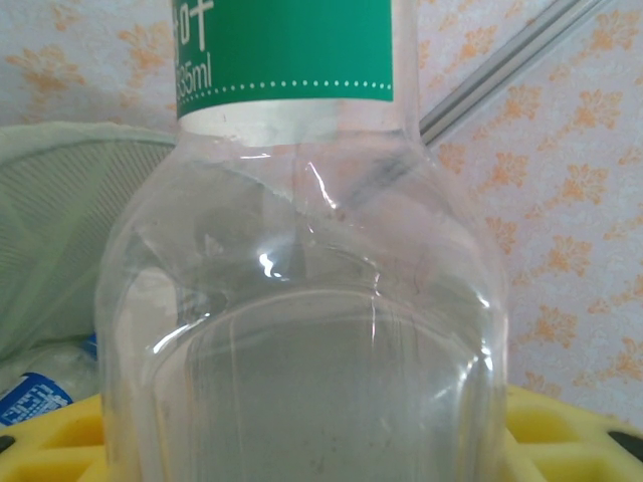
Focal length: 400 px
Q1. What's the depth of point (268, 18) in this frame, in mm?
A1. That's 74mm.

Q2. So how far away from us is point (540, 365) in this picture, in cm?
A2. Close to 51.8cm.

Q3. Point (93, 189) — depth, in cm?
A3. It's about 22.3cm away.

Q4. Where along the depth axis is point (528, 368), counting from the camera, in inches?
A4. Its depth is about 20.7in.

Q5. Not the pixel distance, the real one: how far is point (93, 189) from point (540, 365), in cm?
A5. About 54.9cm, straight-line.

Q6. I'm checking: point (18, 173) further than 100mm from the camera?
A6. Yes.

